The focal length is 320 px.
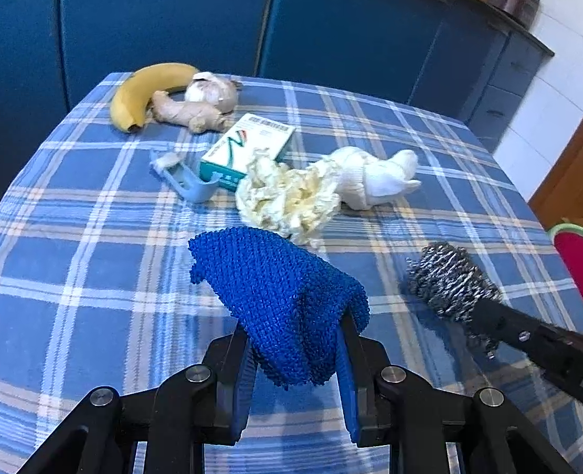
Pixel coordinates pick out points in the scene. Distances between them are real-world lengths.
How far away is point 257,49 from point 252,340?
61.0 centimetres

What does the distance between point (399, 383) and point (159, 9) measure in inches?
23.33

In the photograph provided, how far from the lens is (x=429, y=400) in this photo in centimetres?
6.7

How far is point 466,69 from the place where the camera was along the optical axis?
819 mm

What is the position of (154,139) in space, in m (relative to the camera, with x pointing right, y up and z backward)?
(-0.125, 0.087, -0.267)

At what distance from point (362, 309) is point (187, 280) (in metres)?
0.105

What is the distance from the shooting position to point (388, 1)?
22.01 inches

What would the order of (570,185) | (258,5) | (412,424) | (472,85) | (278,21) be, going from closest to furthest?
1. (412,424)
2. (258,5)
3. (278,21)
4. (472,85)
5. (570,185)

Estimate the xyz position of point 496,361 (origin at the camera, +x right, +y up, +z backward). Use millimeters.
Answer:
(141, -87, -180)

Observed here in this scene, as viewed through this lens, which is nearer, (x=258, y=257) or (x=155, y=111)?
(x=258, y=257)

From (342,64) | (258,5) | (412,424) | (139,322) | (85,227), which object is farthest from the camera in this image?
(342,64)

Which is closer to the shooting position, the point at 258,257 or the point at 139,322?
the point at 258,257

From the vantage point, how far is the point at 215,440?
68 millimetres

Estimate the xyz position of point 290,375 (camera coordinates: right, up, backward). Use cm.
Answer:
(0.0, -4.4, -9.6)

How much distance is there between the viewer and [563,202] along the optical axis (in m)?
1.032

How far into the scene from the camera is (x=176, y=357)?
0.494 ft

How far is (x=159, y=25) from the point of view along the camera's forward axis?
1.432 ft

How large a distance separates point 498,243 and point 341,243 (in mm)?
167

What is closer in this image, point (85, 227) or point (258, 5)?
point (85, 227)

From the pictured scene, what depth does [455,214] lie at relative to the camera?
10.99 inches

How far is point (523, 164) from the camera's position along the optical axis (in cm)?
119.5

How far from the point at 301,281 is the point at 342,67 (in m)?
0.700

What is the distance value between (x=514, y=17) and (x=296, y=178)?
139.1 cm
